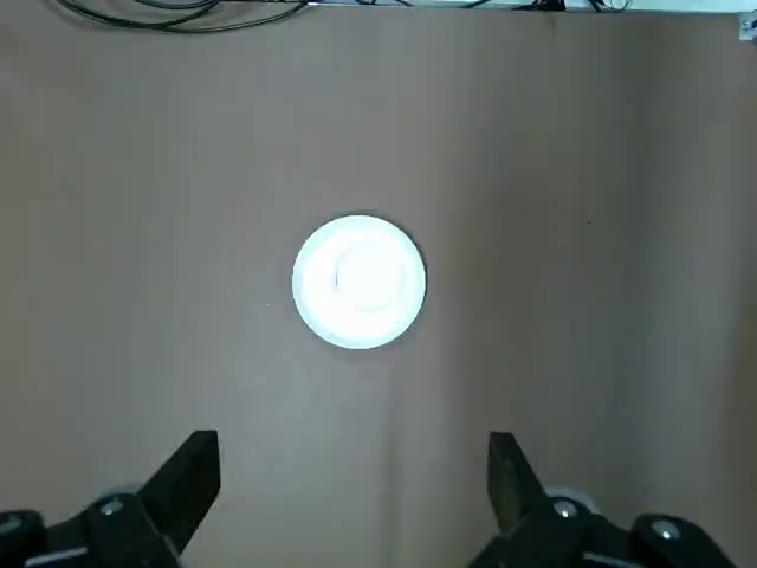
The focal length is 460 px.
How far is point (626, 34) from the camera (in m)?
0.648
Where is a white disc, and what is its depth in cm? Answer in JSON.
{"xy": [358, 275], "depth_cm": 65.0}
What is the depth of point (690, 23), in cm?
64.6
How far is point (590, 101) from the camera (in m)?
0.649
